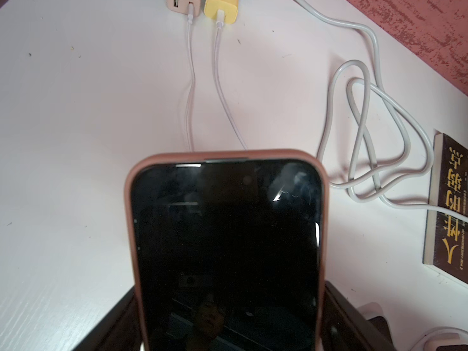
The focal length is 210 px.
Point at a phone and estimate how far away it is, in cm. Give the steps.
Location: (226, 215)
Endpoints: (131, 256), (324, 256)
Size in pixels = 324 - 131 = 193 px
True size ~ 7.1 cm
Distance from the camera = focal length * true size / size in pixels = 210 * 7.1 / 193 = 7.7 cm
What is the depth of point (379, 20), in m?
0.380
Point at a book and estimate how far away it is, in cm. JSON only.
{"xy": [453, 247], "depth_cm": 31.3}
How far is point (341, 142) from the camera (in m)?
0.309
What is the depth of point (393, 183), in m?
0.309
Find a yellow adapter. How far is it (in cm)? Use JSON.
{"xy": [222, 3], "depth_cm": 26.9}
